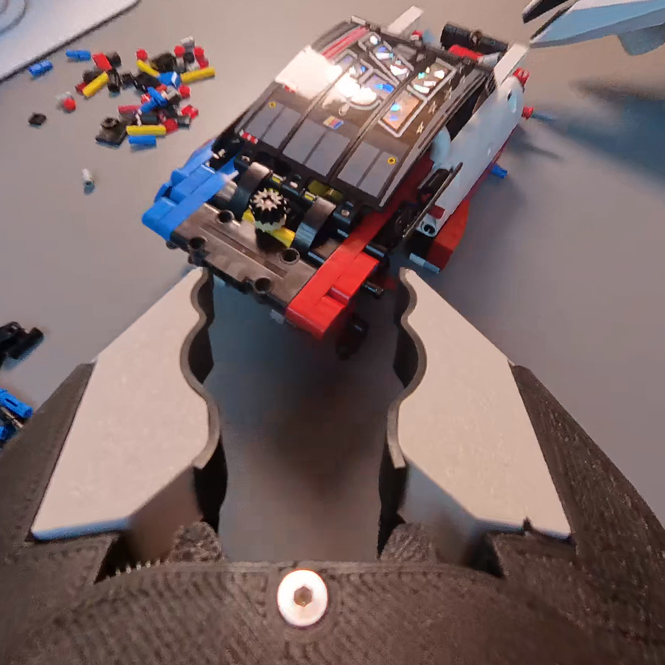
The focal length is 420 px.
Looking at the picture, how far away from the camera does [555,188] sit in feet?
0.807

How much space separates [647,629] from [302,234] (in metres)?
0.133

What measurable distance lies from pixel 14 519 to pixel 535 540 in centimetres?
7.6

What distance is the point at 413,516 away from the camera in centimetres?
7.5

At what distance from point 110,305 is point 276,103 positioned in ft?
0.393

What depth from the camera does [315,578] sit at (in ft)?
0.177

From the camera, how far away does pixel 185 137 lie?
0.813ft

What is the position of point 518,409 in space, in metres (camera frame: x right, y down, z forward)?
(0.036, 0.014, 0.085)

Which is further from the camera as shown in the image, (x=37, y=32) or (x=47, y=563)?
(x=37, y=32)

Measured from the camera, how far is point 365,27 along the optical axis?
18.3 centimetres

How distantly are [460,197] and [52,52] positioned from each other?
307mm

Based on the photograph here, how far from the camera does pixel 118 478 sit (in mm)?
67

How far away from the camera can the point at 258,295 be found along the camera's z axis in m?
0.148

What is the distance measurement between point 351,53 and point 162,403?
6.62 inches

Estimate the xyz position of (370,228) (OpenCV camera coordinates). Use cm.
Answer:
(1.4, -4.0, 16.0)

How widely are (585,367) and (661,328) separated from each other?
0.046 metres

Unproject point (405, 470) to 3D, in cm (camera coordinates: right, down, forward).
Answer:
(1.2, 2.3, 7.3)

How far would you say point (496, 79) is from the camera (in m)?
0.204

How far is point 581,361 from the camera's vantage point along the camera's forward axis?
197mm
